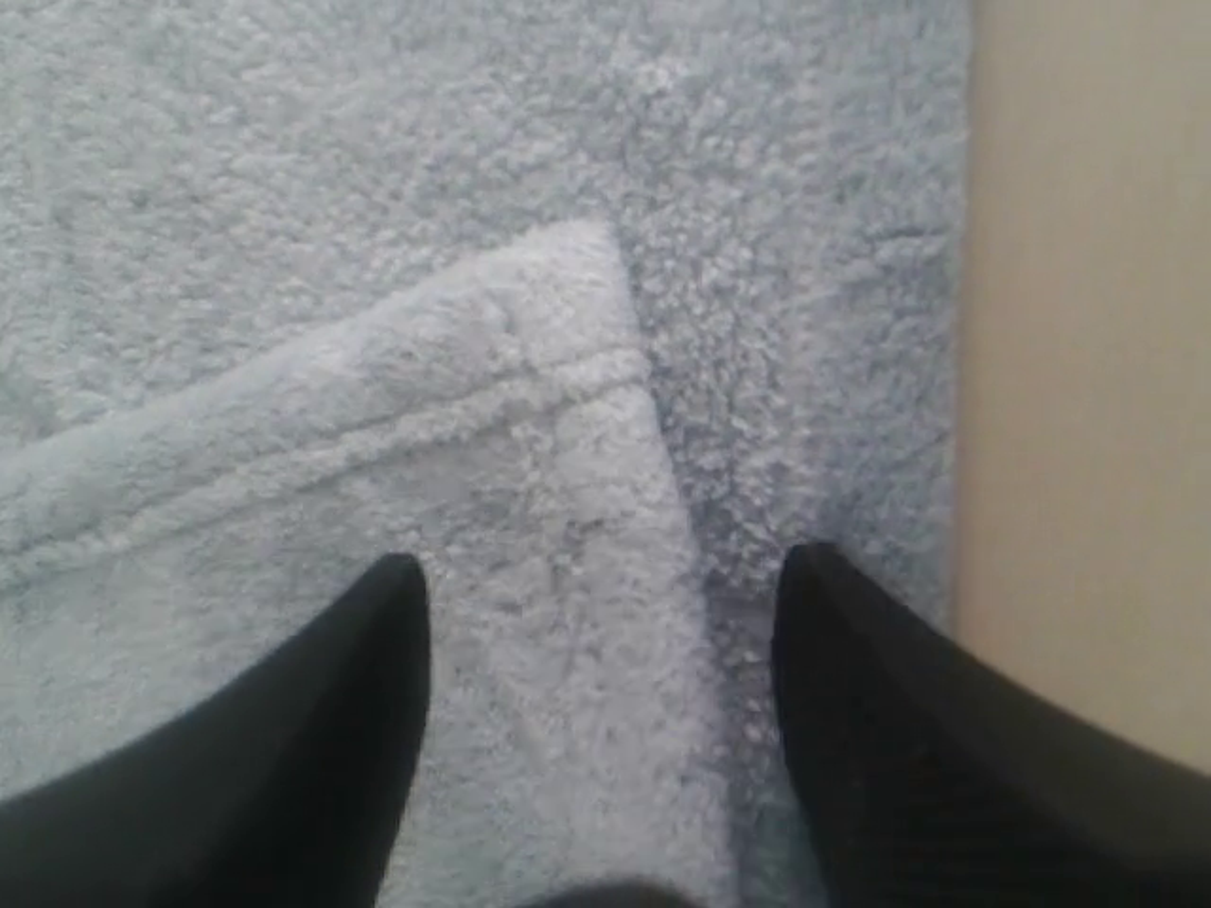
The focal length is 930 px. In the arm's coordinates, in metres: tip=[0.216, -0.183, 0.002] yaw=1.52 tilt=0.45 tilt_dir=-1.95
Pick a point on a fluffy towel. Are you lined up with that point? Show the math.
Fluffy towel: pixel (464, 426)
Where the gripper would land: (625, 648)
Error right in the image ≈ -0.024 m
Error up in the image ≈ 0.028 m
Image right, in the arm's axes = (cos(yaw), sin(yaw)) = (cos(1.52), sin(1.52)) = (0.051, 0.999)
Image up, in the arm's axes = (-sin(yaw), cos(yaw)) = (-0.999, 0.051)
Move = error right × image right + error up × image up = -0.024 × (0.051, 0.999) + 0.028 × (-0.999, 0.051) = (-0.029, -0.023) m
Goal = tip + move = (0.216, -0.183) + (-0.029, -0.023) = (0.187, -0.206) m
Distance to move = √((-0.029)² + (-0.023)²) = 0.037 m
Lined up (within 0.02 m)? 0.037 ≥ 0.02, so no
